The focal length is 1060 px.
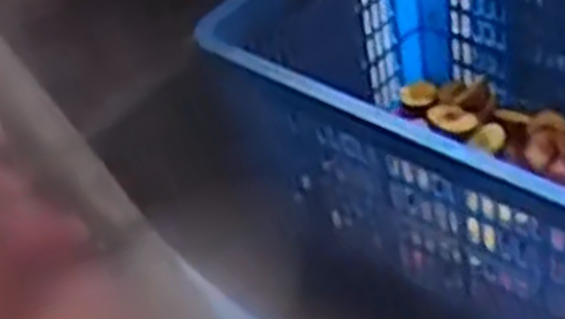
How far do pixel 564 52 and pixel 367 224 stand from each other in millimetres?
362

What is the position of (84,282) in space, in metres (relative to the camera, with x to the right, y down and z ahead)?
(-0.111, 0.069, 0.624)

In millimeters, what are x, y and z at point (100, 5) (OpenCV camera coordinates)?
(-157, -134, 935)

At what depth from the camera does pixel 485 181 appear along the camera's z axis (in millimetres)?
865

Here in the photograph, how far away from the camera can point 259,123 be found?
3.393ft

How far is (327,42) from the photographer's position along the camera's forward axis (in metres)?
1.192

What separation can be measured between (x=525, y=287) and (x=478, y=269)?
0.047 metres

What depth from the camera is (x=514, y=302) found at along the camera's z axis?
951mm

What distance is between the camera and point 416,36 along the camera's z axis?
1327 mm

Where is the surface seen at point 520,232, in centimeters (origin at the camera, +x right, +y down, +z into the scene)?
(19.9, 6.2, 87.7)

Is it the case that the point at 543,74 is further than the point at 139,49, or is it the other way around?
the point at 543,74

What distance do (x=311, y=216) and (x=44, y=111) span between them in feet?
1.797

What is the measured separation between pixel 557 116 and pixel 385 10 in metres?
0.237

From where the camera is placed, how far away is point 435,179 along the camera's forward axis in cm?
91.5

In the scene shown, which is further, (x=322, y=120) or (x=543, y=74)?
(x=543, y=74)

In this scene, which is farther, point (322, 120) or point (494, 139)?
point (494, 139)

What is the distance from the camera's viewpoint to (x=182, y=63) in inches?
40.60

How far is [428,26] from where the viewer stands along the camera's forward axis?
1.310m

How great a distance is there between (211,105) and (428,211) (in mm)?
249

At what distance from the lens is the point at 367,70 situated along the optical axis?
125.3 centimetres

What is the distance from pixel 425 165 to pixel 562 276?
0.149 metres
